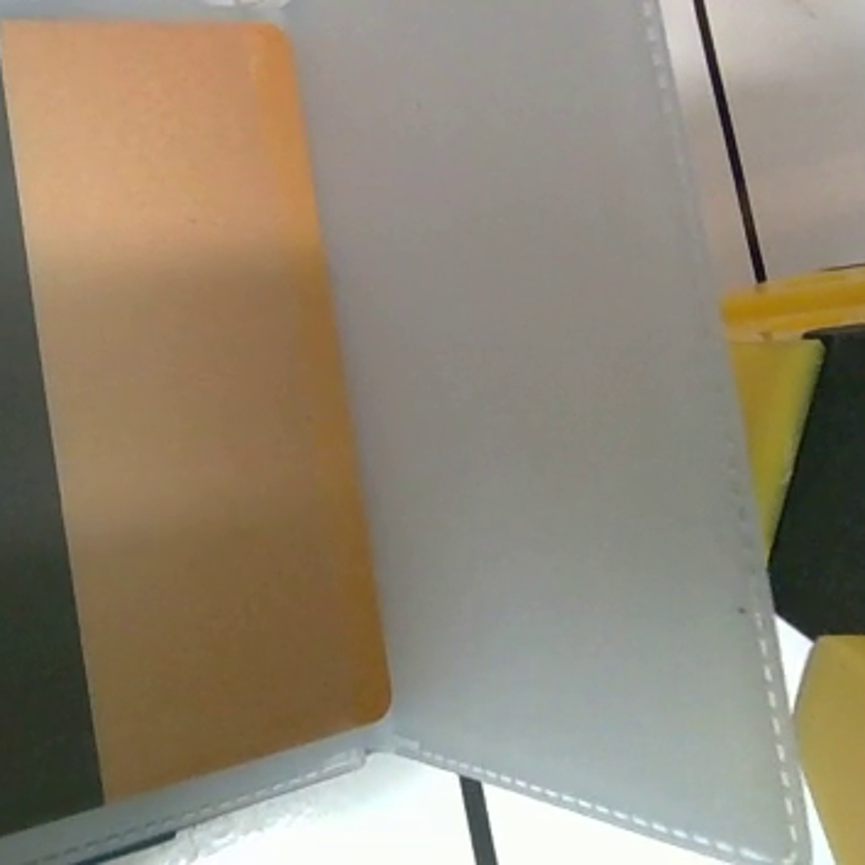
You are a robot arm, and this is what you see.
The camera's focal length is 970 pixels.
In camera terms, does the TCP go up or down to point at the gold striped credit card at (155, 397)?
1: up
2: down
1
Please say whether the gold striped credit card at (155, 397) lies to the right of the robot's hand.
1: Yes
2: No
2
I need the approach-axis distance from the fingertips to the gold striped credit card at (155, 397).
0.029 metres
